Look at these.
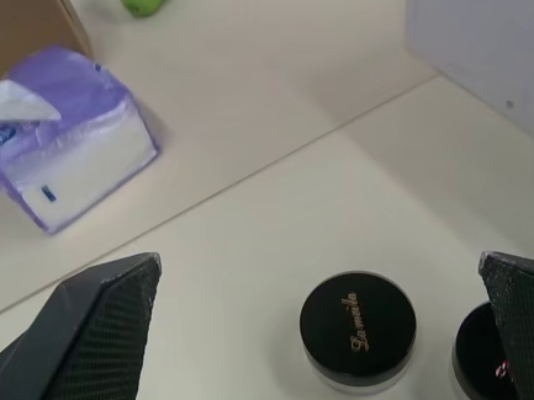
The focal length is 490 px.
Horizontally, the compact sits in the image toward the right.
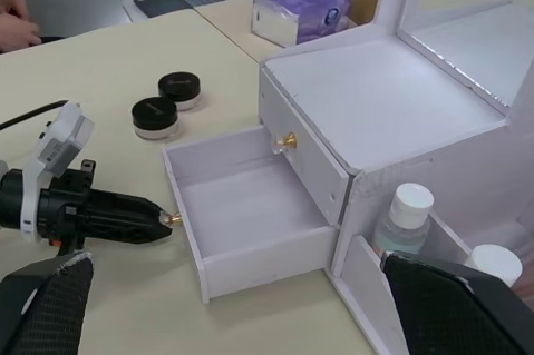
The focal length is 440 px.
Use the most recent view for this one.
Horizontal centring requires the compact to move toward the right.
